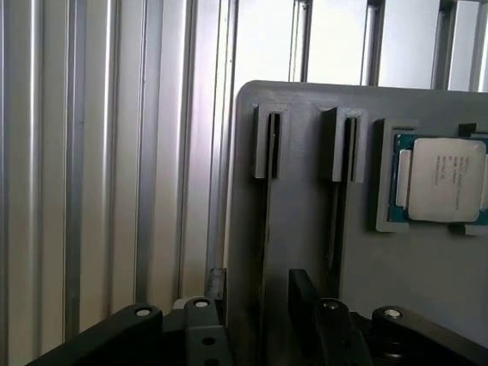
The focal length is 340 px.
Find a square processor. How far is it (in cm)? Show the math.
Pixel: (441, 174)
Edge pixels: (440, 221), (444, 138)
Apparent span = √((444 - 440)² + (221 - 138)²) = 83 px
Physical span ≈ 4.2 cm
Depth = focal length × physical span / apparent span = 340 × 4.2 / 83 = 17.2 cm
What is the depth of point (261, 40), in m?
0.180
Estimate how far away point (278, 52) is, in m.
0.181
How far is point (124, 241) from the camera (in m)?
0.185
